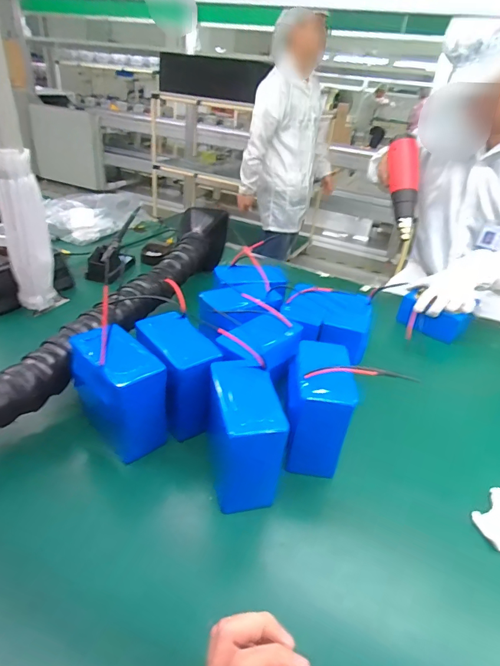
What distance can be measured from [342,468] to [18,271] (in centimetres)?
69.5

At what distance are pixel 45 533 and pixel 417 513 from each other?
48.8 centimetres

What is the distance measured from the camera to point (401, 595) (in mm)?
467

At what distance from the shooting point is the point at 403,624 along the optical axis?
1.449 feet

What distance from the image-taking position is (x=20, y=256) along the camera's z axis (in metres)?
0.767

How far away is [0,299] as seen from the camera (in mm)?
842

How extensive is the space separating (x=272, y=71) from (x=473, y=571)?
71.88 inches

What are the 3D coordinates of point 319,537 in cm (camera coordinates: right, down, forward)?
(9.0, 26.3, 51.5)

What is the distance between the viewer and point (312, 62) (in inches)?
68.12

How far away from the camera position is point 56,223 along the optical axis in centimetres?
115.8

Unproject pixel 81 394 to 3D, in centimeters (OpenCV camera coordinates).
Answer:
(-25.6, 9.3, 61.0)

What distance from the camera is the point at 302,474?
1.905 feet

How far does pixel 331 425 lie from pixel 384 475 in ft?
0.465

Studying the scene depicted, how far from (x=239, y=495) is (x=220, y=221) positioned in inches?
27.62

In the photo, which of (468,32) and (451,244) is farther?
(451,244)

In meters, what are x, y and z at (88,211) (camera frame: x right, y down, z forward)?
(-0.478, -0.360, 1.183)

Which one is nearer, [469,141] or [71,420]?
[71,420]

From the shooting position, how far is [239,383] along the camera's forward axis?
52.1 cm

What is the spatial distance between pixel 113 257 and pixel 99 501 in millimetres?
655

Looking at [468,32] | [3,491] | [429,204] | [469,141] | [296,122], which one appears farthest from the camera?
[296,122]

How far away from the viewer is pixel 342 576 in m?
0.479

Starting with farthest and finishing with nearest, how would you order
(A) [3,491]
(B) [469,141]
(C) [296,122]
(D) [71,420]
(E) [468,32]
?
1. (C) [296,122]
2. (B) [469,141]
3. (E) [468,32]
4. (D) [71,420]
5. (A) [3,491]

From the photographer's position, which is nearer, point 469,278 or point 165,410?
point 165,410
